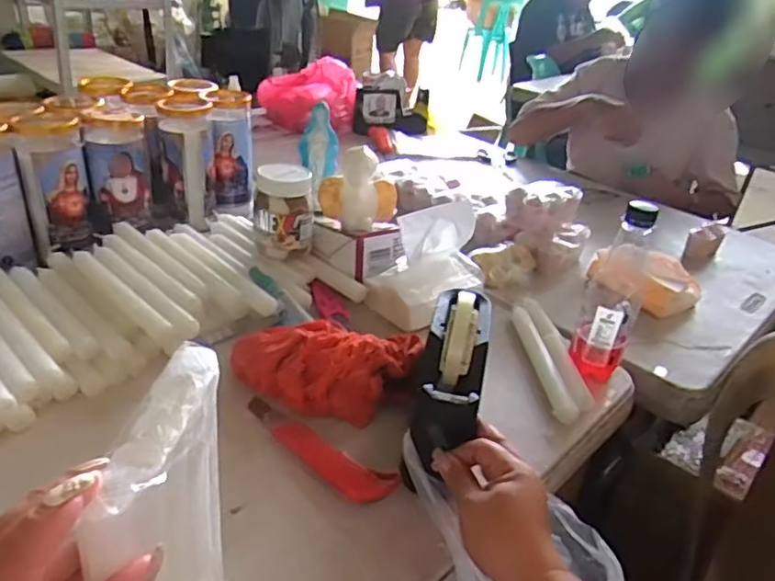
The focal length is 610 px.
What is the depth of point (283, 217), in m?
0.719
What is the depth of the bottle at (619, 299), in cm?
63.8
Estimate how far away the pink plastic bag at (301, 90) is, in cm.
140.9
